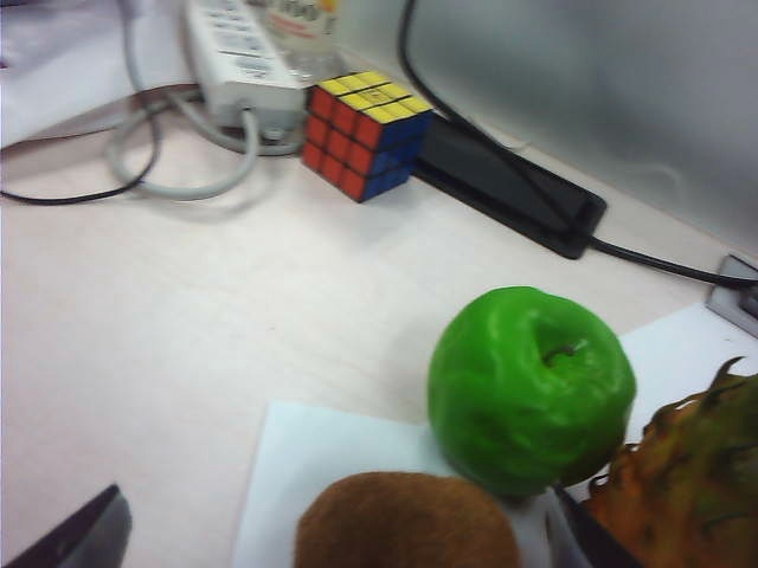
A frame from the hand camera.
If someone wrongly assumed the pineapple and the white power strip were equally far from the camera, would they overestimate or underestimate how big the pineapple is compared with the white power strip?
overestimate
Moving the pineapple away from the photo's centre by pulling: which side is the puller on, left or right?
right
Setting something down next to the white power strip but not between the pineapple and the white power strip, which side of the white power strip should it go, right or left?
left
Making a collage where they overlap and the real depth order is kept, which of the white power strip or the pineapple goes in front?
the pineapple
